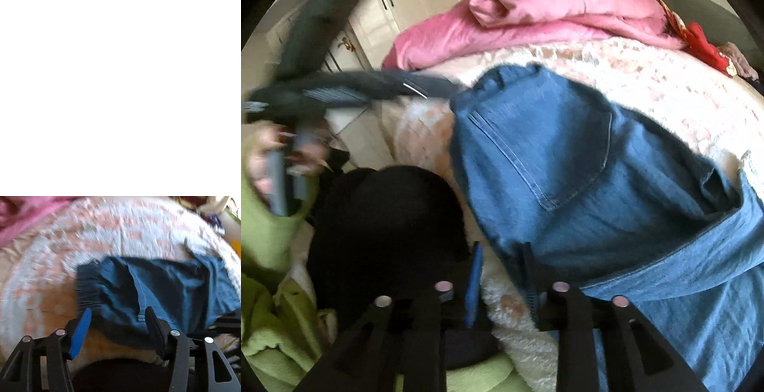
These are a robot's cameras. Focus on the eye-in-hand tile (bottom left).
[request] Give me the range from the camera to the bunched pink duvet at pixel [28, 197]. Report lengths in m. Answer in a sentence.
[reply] The camera is 0.188 m from the bunched pink duvet at pixel [28, 197].
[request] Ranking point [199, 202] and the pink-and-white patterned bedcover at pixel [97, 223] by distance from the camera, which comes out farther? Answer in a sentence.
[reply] It would be point [199, 202].
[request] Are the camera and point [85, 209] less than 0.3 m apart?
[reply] no
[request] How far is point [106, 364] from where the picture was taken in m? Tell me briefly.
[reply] Depth: 0.174 m.
